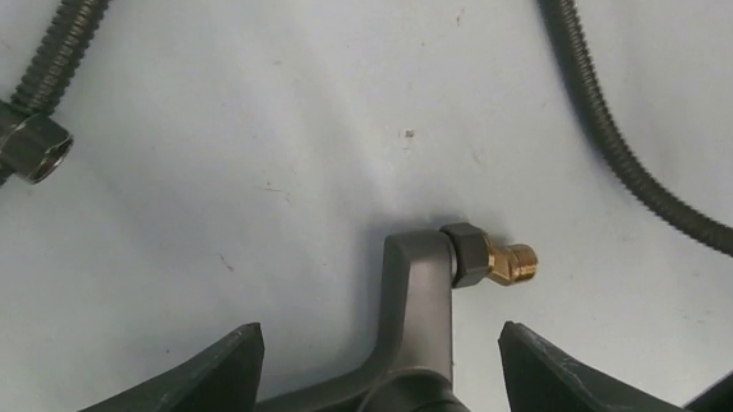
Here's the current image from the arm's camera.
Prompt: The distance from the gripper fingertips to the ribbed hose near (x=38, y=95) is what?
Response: 6.1 inches.

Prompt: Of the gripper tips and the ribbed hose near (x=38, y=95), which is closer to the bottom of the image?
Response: The gripper tips.

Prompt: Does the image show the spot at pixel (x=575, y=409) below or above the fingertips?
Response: Below.

